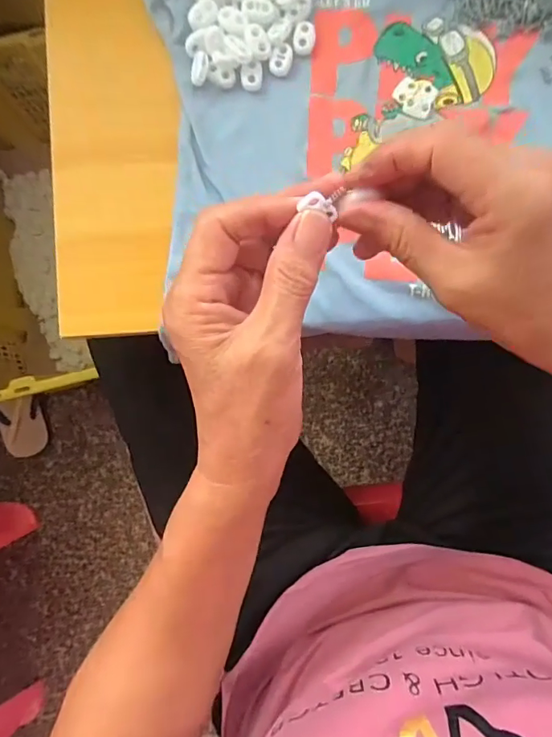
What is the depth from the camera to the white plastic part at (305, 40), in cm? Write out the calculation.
Edges: (305, 20), (303, 56)
Physical size parallel to the image plane ≈ 2.5 cm
Size in pixels = √((305 − 303)² + (56 − 20)²) = 36 px
Focal length ≈ 470 px
Depth = focal length × physical size / size in pixels = 470 × 2.5 / 36 = 32.6 cm
